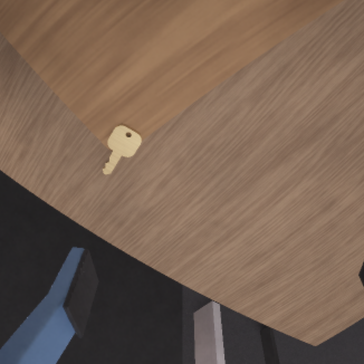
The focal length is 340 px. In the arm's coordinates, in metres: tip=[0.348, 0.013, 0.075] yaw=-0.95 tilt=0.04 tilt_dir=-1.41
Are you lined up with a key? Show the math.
Key: pixel (122, 145)
Going straight down, the gripper lands at: (213, 135)
Error right in the image ≈ -0.062 m
Error up in the image ≈ -0.004 m
Image right, in the arm's axes = (cos(yaw), sin(yaw)) = (cos(-0.95), sin(-0.95)) = (0.582, -0.813)
Image up, in the arm's axes = (-sin(yaw), cos(yaw)) = (0.813, 0.582)
Move = error right × image right + error up × image up = -0.062 × (0.582, -0.813) + (-0.004) × (0.813, 0.582) = (-0.039, 0.048) m
New position = tip + move = (0.348, 0.013) + (-0.039, 0.048) = (0.309, 0.061) m
Length of the move = √((-0.039)² + 0.048²) = 0.062 m
Lined up (within 0.02 m)? 0.062 ≥ 0.02, so no
